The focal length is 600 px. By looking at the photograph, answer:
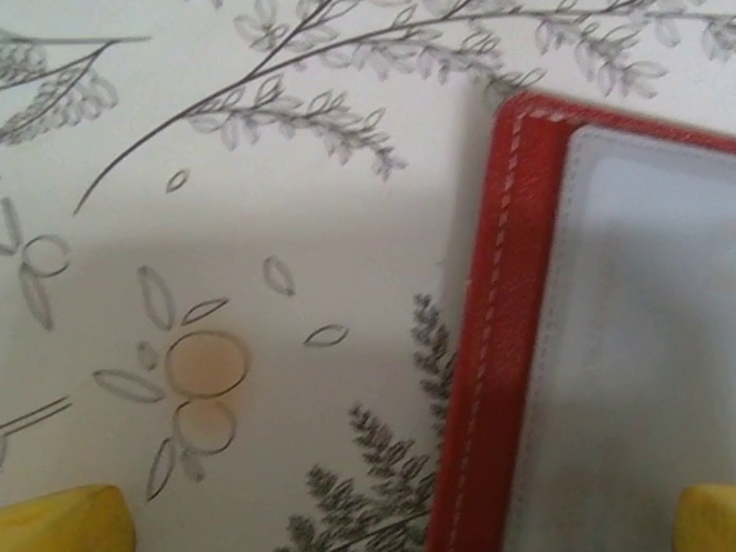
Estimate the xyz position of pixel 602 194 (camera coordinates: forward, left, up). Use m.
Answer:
(0.095, -0.038, 0.013)

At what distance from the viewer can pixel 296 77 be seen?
99 millimetres

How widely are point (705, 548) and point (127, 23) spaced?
0.399ft

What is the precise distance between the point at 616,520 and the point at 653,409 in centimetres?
2.0

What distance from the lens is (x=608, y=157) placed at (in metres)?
0.096

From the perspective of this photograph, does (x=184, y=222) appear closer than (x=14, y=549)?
No

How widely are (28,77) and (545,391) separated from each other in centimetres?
9.7

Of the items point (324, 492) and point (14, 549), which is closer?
point (14, 549)

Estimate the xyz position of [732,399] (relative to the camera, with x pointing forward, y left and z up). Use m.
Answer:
(0.095, -0.061, -0.021)

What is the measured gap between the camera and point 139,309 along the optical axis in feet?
0.323

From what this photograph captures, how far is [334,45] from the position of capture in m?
0.099

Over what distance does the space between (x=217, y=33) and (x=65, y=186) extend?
0.035 m

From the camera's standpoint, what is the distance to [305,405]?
9.8 centimetres

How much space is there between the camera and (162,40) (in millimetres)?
99

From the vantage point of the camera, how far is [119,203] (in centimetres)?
9.9

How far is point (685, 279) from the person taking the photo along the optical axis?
0.311 ft

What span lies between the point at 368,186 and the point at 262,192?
0.056 ft

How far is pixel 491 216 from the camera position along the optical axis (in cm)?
9.7

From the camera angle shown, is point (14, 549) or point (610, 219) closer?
point (14, 549)

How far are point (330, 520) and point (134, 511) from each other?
3.1cm

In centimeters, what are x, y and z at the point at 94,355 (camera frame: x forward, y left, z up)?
(9.8, 4.3, -1.3)
